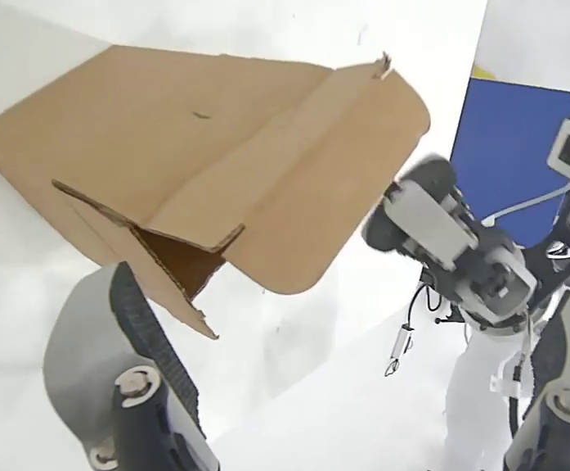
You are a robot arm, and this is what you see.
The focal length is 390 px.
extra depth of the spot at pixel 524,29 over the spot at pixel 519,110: 1.62 m
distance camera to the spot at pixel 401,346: 2.77 m
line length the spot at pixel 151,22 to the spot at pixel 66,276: 0.14 m
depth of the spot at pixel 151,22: 0.23 m
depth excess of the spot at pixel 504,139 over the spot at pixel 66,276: 1.03 m
